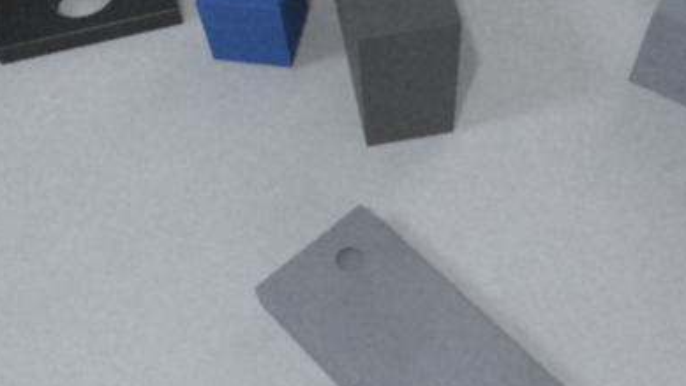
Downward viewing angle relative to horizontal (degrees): 57
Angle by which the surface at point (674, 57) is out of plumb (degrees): 0
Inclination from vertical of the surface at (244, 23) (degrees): 0
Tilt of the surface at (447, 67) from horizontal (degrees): 90
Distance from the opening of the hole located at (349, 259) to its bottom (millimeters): 4
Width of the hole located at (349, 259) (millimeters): 11
